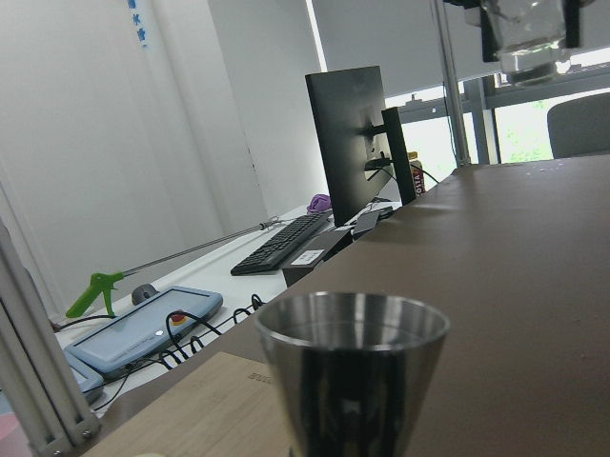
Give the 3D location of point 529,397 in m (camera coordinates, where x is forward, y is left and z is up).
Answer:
(0.403, -0.204, -0.152)

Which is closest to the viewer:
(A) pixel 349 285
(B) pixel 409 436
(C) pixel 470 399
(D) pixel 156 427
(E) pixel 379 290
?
(B) pixel 409 436

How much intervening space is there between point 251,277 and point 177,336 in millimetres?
304

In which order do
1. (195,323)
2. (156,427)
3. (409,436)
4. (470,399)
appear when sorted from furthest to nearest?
1. (195,323)
2. (156,427)
3. (470,399)
4. (409,436)

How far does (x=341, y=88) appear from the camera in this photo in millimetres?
998

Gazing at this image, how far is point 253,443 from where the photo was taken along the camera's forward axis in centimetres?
41.0

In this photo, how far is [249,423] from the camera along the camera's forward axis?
1.440 feet

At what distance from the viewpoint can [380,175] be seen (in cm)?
118.8

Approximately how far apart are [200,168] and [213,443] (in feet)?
7.745

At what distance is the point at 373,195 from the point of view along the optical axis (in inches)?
44.34

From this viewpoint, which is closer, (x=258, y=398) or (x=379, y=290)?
(x=258, y=398)

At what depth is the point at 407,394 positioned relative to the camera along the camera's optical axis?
0.310ft

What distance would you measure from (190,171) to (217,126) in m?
0.331

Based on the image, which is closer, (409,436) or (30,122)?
(409,436)

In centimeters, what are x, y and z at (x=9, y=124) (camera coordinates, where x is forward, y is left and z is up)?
(216.6, 145.6, 52.6)

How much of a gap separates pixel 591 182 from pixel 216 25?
6.372ft

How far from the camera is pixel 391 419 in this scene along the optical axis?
0.096 meters

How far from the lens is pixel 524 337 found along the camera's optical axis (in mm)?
488

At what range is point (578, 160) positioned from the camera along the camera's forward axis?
3.622ft

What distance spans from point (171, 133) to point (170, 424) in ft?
7.577

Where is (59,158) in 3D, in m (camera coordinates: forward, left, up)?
(2.348, 1.305, 0.386)

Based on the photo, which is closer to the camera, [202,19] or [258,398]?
[258,398]

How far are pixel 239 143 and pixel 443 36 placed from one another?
1416mm
